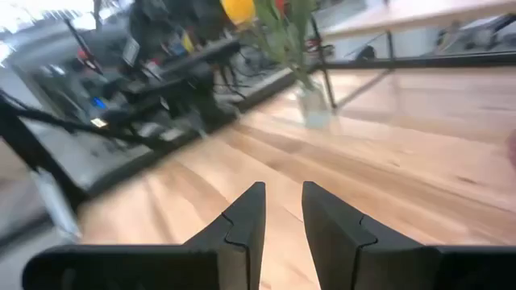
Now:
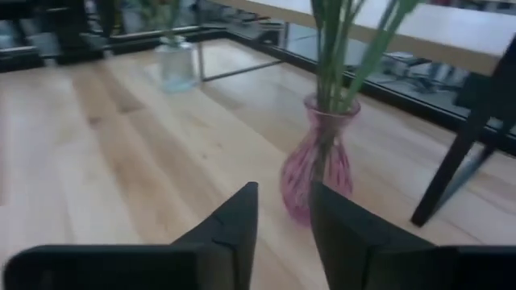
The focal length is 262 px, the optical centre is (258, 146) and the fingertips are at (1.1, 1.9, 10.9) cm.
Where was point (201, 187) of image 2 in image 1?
[418, 188]
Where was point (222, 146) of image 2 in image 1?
[404, 151]
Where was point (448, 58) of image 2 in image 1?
out of view
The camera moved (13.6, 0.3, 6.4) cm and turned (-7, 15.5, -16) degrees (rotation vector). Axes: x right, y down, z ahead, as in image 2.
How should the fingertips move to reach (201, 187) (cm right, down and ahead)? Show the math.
Match in image 1: (418, 188)
Lens distortion: small
Without the rotation = (418, 188) rotated by (7, -15.5, 16) degrees = (321, 181)
Disparity in x = 321 - 201 = 120 px
Pixels from centre = 321 - 258 = 63 px
Depth = (focal length × move right - pixels from centre × move ahead) / disparity = (262 × 13.6 - 63 × 6.4) / 120 = (3563.2 - 403.2) / 120 = 3160 / 120 = 26.3 cm
Right of the camera = (x - centre x) × depth / focal length = (201 - 258) × 26.3 / 262 = -5.7 cm
Down from the camera = (y - centre y) × depth / focal length = (187 - 146) × 26.3 / 262 = 4.1 cm
From the fingertips = (right, down, depth) - fingertips = (-5.7, 4.1, 26.3) - (1.1, 1.9, 10.9) = (-6.8, 2.2, 15.4) cm
If I closed now, would that point be between the fingertips? no
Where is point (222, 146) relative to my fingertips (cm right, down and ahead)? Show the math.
Match in image 1: (404, 151)
Lens distortion: small
Without the rotation = (404, 151) rotated by (7, -15.5, 16) degrees = (320, 147)
Disparity in x = 320 - 222 = 98 px
Pixels from centre = 320 - 258 = 62 px
Depth = (focal length × move right - pixels from centre × move ahead) / disparity = (262 × 13.6 - 62 × 6.4) / 98 = (3563.2 - 396.8) / 98 = 3166.4 / 98 = 32.3 cm
Right of the camera = (x - centre x) × depth / focal length = (222 - 258) × 32.3 / 262 = -4.4 cm
Down from the camera = (y - centre y) × depth / focal length = (146 - 146) × 32.3 / 262 = 0.0 cm
From the fingertips = (right, down, depth) - fingertips = (-4.4, 0.0, 32.3) - (1.1, 1.9, 10.9) = (-5.5, -1.9, 21.4) cm
If I closed now, would that point be between the fingertips? no
